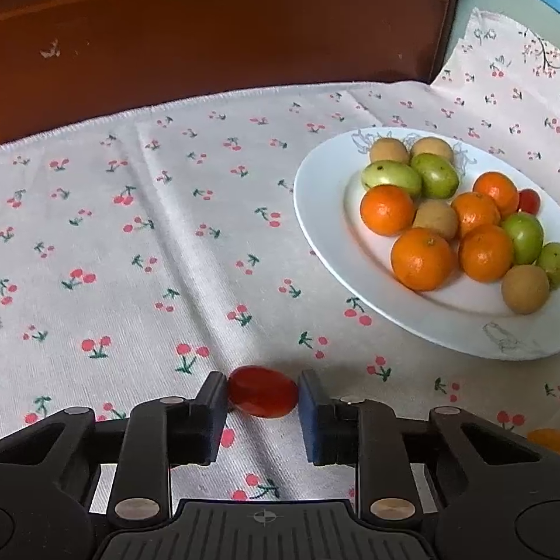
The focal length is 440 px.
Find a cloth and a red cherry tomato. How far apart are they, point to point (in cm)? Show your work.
Cloth: at (61, 253), depth ≈ 22.1 cm
Red cherry tomato: at (264, 391), depth ≈ 16.2 cm
Difference across the image ≈ 12.5 cm
Depth difference = 22.1 − 16.2 = 5.9 cm
Distance = √(difference across the image² + depth difference²) = √(12.5² + 5.9²) = 13.8 cm
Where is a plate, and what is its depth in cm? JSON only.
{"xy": [324, 230], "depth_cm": 22.8}
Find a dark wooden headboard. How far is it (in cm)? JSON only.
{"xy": [201, 31], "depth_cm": 29.4}
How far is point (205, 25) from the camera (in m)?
0.291
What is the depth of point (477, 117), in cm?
37.7
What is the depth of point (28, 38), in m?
0.237
